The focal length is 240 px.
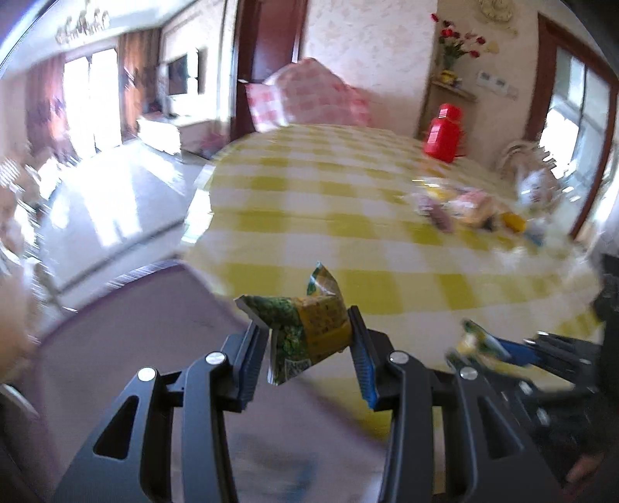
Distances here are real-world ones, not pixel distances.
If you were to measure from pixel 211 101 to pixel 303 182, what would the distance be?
2.944m

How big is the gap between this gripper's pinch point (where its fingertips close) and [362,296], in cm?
10.3

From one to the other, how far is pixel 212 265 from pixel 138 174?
2.988 meters

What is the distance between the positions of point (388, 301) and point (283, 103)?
123.5 cm

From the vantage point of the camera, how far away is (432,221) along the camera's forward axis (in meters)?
0.337

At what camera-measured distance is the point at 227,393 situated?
0.065m

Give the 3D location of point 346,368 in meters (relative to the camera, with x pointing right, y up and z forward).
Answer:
(0.029, -0.086, 0.164)

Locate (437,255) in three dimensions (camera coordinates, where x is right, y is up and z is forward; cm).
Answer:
(17.3, -0.1, 28.7)

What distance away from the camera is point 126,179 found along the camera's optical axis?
84.44 inches

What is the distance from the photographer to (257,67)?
71.98 inches

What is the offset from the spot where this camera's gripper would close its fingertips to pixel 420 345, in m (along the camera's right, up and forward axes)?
(0.098, -0.045, 0.051)

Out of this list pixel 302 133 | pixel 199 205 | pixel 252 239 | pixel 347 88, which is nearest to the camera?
pixel 252 239

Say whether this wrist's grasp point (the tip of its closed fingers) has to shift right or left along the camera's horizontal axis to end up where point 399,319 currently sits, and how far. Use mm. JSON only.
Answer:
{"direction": "right", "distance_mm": 84}

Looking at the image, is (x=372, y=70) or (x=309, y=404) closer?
(x=309, y=404)

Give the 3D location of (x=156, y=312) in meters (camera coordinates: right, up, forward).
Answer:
(-0.158, -0.060, 0.207)

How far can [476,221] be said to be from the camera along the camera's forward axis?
0.348 metres

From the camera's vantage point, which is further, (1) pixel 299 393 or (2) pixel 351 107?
(2) pixel 351 107

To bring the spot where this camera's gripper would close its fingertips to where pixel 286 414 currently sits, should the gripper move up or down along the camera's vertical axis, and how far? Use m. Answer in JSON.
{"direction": "down", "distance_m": 0.081}

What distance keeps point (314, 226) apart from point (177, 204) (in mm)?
1913

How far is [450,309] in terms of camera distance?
0.710 feet

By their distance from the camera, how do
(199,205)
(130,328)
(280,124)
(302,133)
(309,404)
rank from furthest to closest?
(280,124)
(302,133)
(199,205)
(130,328)
(309,404)

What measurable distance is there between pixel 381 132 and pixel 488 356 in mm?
1086

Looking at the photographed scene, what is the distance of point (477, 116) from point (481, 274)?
1.620m

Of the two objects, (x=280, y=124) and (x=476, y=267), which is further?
(x=280, y=124)

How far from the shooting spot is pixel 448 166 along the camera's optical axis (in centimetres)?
71.9

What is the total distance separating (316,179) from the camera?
0.420 metres

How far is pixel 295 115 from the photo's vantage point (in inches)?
44.99
